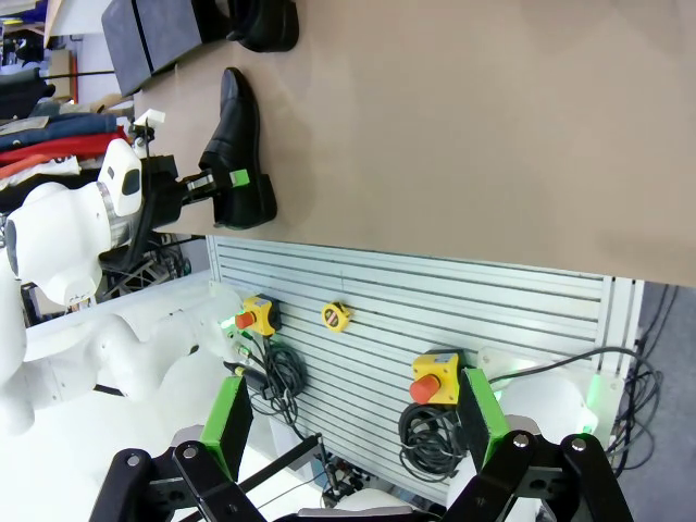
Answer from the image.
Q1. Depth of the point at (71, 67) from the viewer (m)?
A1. Looks like 4.134 m.

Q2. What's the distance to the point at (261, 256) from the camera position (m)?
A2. I'd say 0.943 m.

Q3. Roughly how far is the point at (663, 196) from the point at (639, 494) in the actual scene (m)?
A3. Close to 1.518 m.

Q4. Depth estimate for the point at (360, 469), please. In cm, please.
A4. The point at (360, 469) sits about 94.1 cm away.

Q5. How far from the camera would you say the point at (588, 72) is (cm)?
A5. Close to 29.4 cm.

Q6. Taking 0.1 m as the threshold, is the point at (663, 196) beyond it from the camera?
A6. yes

